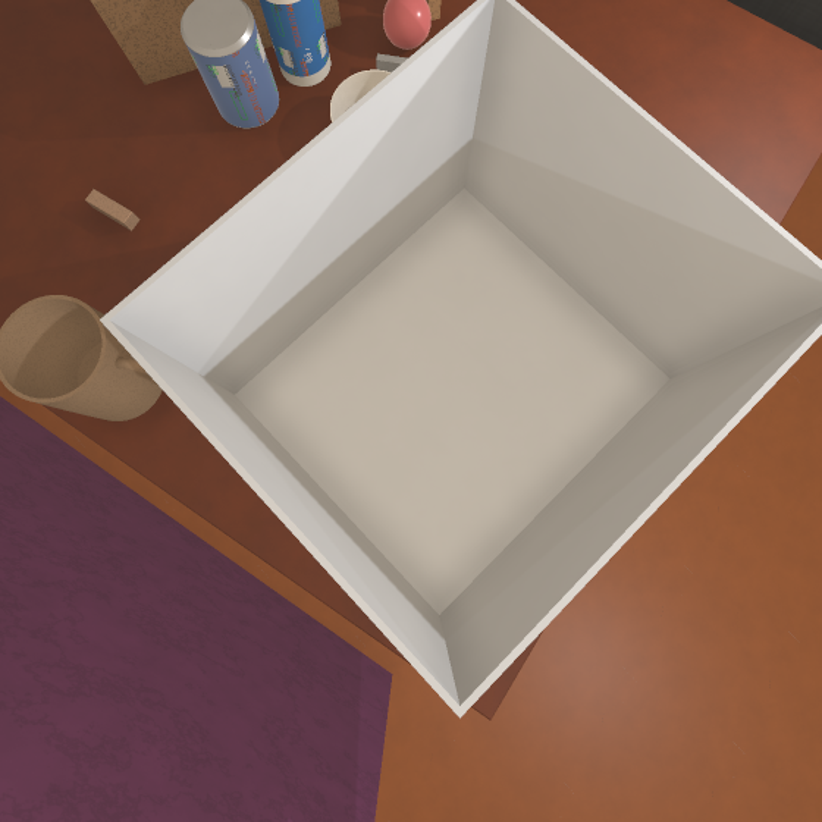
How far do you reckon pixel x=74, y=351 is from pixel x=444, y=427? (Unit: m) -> 0.399
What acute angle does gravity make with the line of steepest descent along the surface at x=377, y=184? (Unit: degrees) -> 0
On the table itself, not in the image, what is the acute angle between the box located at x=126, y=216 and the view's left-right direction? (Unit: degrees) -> 32
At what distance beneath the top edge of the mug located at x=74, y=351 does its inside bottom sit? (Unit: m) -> 0.108
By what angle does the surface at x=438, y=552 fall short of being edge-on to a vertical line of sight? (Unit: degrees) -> 90
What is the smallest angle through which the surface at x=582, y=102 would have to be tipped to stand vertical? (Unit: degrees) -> 0
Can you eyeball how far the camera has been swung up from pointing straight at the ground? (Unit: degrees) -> 10
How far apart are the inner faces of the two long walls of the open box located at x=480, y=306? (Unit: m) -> 0.315
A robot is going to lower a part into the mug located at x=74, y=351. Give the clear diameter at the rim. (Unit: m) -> 0.091
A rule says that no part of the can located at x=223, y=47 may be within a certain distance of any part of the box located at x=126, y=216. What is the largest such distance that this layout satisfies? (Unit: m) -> 0.155
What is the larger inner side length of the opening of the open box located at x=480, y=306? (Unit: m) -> 0.350
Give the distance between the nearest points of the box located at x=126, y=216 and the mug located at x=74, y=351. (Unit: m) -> 0.125
